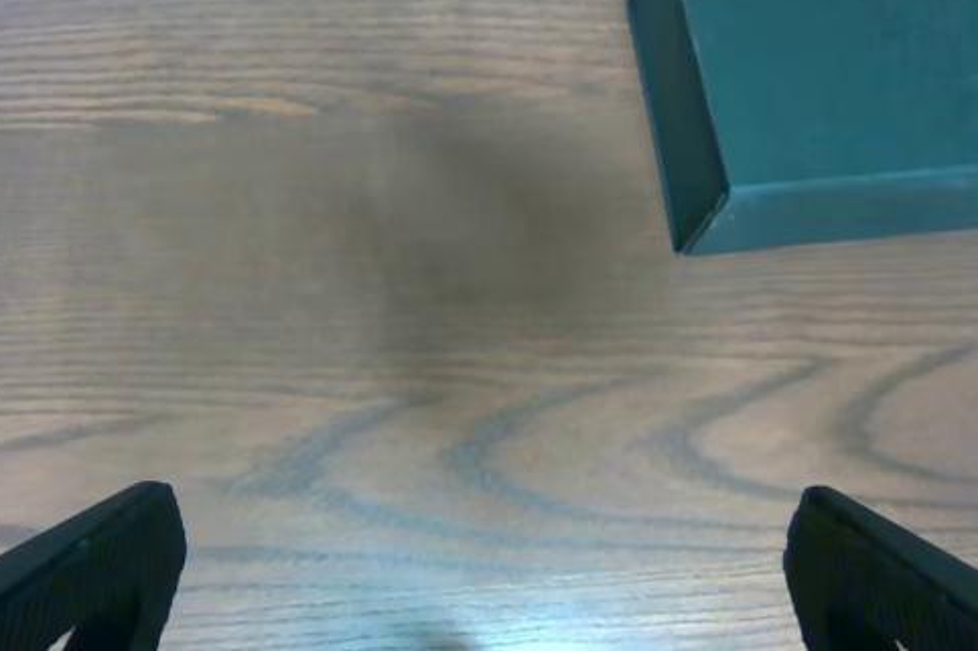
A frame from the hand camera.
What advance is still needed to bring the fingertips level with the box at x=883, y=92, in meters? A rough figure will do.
Approximately 0.25 m
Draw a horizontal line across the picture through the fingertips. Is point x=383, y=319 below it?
No
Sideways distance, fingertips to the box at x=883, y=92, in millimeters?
Right: 195 mm
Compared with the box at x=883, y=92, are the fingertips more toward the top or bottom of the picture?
Bottom
